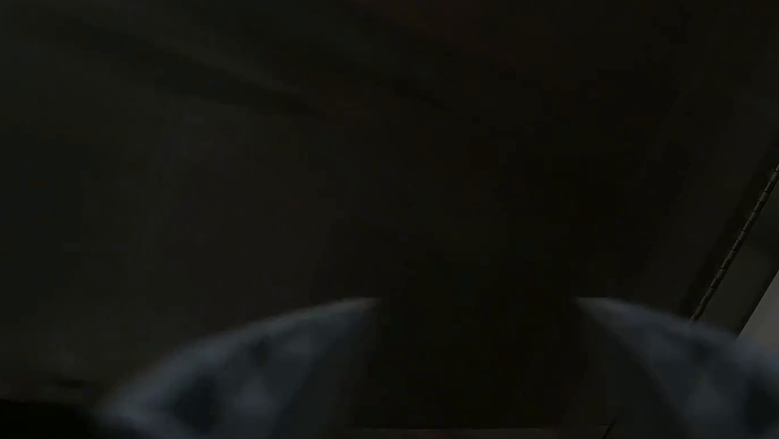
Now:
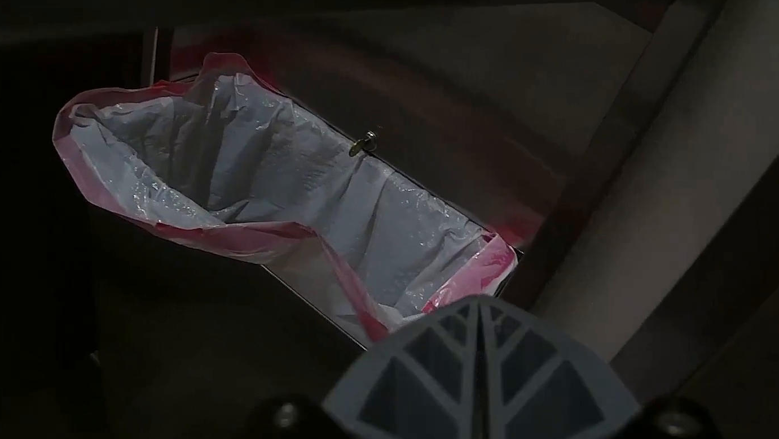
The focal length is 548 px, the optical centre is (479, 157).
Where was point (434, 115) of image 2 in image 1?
out of view
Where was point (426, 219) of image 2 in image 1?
out of view
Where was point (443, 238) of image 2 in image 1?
out of view
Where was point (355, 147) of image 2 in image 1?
out of view
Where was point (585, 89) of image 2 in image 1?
out of view
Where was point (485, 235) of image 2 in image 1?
out of view
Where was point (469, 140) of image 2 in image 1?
out of view
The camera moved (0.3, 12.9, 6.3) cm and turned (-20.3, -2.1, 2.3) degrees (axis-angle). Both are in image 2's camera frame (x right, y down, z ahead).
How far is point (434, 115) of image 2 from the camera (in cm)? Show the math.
In image 1: out of view, so can't triangulate
Depth by eye ≈ 50.3 cm
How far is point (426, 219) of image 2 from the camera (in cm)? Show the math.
In image 1: out of view, so can't triangulate
Depth by eye ≈ 53.5 cm
